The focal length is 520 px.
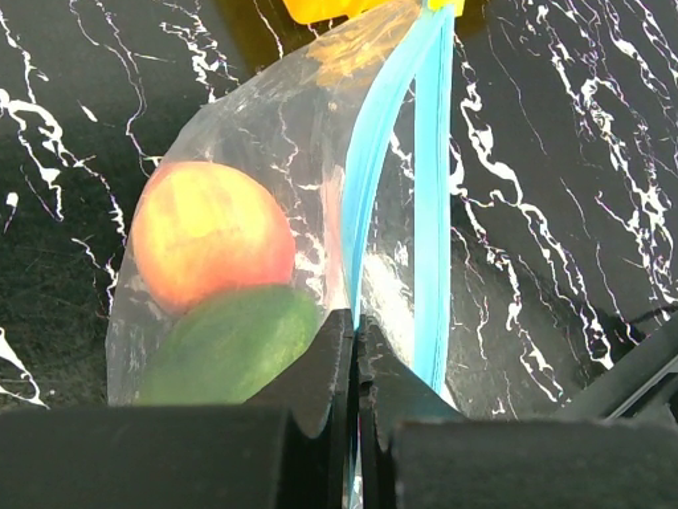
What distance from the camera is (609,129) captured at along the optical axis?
443mm

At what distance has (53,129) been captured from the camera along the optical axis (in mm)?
273

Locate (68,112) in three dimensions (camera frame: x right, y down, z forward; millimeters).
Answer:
(-142, -75, 277)

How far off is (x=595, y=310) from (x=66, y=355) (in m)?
0.358

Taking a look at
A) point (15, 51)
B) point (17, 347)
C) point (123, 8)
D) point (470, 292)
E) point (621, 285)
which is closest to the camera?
point (17, 347)

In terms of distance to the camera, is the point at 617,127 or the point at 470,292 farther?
the point at 617,127

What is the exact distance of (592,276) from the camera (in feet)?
1.304

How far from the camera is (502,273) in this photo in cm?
36.4

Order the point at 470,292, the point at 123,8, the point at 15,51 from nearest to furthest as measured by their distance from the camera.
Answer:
the point at 15,51, the point at 123,8, the point at 470,292

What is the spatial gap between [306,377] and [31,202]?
0.227m

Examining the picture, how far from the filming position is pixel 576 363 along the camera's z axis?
37.3cm

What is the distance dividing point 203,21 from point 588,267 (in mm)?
328

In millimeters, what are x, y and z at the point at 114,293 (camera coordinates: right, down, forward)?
(-114, 20, 266)

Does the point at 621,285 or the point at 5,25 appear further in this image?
the point at 621,285

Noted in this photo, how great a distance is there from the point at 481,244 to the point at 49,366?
0.888 feet

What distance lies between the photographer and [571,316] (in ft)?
1.248

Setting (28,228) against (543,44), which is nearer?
(28,228)

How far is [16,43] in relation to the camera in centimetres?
27.5

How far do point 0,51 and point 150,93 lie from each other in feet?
0.238

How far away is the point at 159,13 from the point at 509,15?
0.914 ft

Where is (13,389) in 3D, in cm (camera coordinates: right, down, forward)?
(-15.0, 6.2, 24.2)

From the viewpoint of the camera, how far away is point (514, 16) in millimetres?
426

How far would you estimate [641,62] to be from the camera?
1.579ft
